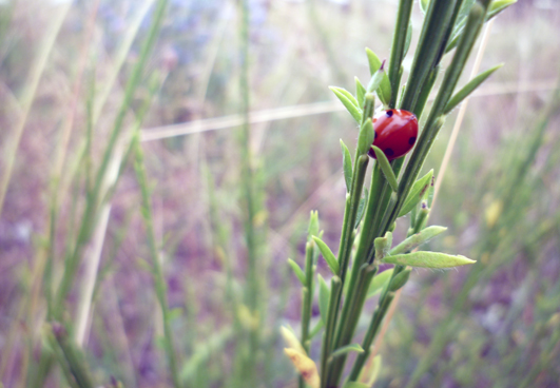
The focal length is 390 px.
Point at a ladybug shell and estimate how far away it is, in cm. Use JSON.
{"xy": [394, 133], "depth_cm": 4.4}
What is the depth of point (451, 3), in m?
0.038
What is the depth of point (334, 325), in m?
0.054
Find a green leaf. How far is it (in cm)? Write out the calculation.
Pixel: (428, 259)
Edges: (383, 259), (476, 262)
Apparent size = √((476 − 383)² + (262 − 259)²) = 93 px
Real size ≈ 1.0 cm
Depth = focal length × real size ÷ apparent size = 390 × 1.0 ÷ 93 = 4.2 cm
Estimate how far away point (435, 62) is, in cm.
4.0
